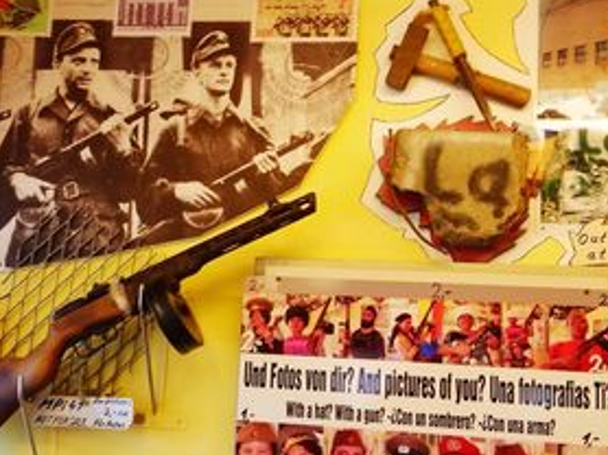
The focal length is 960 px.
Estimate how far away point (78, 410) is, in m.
1.827
